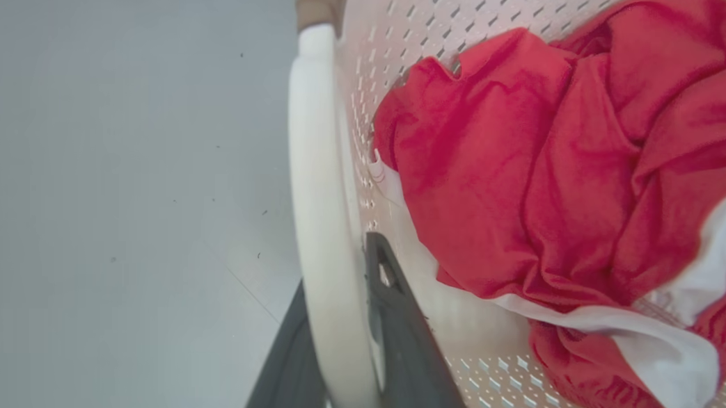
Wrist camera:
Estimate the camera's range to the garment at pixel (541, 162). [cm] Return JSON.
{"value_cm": 18.1}
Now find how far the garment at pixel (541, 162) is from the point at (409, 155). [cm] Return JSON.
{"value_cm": 7.0}
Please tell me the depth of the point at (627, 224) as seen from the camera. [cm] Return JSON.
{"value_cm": 16.1}
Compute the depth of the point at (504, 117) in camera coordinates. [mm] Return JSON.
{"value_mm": 184}
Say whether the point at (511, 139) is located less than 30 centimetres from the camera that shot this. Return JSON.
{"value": true}
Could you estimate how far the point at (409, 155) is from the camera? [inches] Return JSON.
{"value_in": 7.5}
